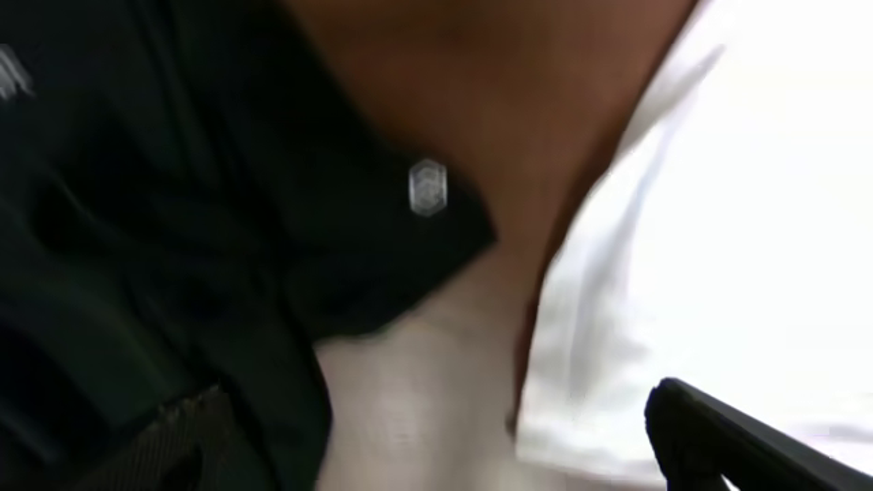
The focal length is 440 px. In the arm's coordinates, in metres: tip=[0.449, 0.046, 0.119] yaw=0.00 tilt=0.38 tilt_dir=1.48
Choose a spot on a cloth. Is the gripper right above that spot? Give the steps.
Cloth: at (707, 291)
Spot straight below the gripper: (427, 296)
Offset right in the picture ≈ 0.144 m
Offset up in the picture ≈ 0.002 m
Picture right, in the arm's axes = (cos(yaw), sin(yaw)) = (cos(0.00), sin(0.00)) = (1.000, 0.000)
Picture up, in the arm's axes = (-sin(yaw), cos(yaw)) = (0.000, 1.000)
Move = offset right × picture right + offset up × picture up = 0.144 × (1.000, 0.000) + 0.002 × (0.000, 1.000) = (0.144, 0.002) m
Target = tip + move = (0.449, 0.046) + (0.144, 0.002) = (0.593, 0.048) m
Length of the move = √(0.144² + 0.002²) = 0.144 m
Lined up (within 0.02 m)? 0.144 ≥ 0.02, so no
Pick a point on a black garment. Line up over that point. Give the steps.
Black garment: at (216, 240)
Spot straight below the gripper: (427, 296)
Offset right in the picture ≈ -0.087 m
Offset up in the picture ≈ 0.029 m
Picture right, in the arm's axes = (cos(yaw), sin(yaw)) = (cos(0.00), sin(0.00)) = (1.000, 0.000)
Picture up, in the arm's axes = (-sin(yaw), cos(yaw)) = (0.000, 1.000)
Move = offset right × picture right + offset up × picture up = -0.087 × (1.000, 0.000) + 0.029 × (0.000, 1.000) = (-0.087, 0.029) m
Target = tip + move = (0.449, 0.046) + (-0.087, 0.029) = (0.362, 0.075) m
Length of the move = √((-0.087)² + 0.029²) = 0.092 m
Already lined up (within 0.02 m)? 0.092 ≥ 0.02, so no
